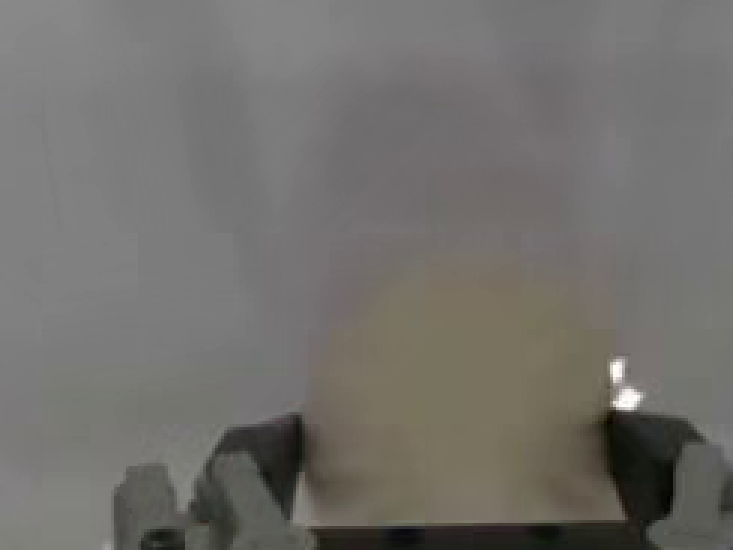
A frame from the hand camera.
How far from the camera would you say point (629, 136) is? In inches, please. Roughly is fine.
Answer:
10 inches
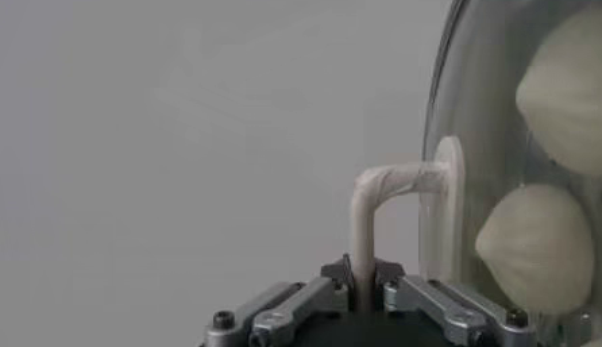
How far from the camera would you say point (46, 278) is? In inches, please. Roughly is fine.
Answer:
18 inches
